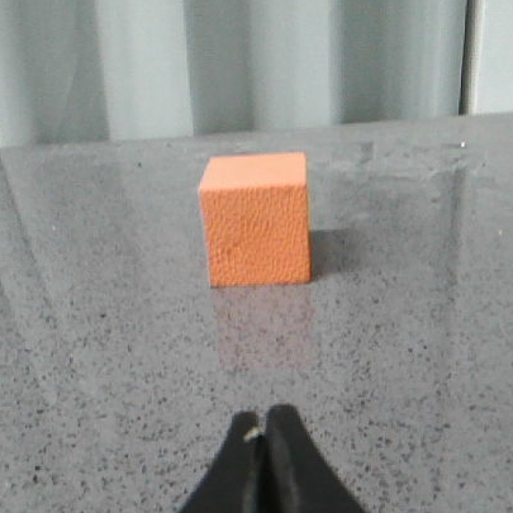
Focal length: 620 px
- I need the distance from the fingertips to the orange block located at column 253, row 193.
- Approximately 23.5 cm.
